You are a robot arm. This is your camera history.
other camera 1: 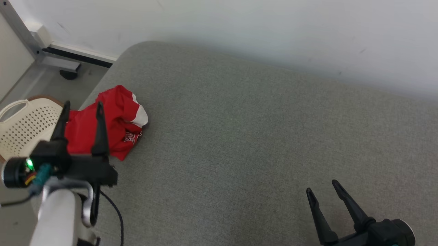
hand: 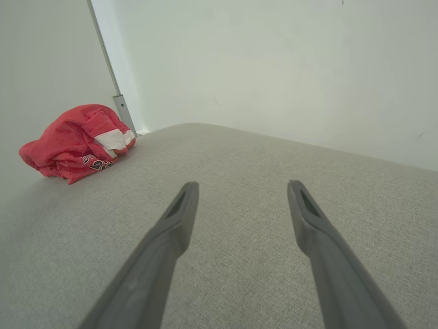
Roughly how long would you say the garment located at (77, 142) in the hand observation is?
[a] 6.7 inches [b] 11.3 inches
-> [a] 6.7 inches
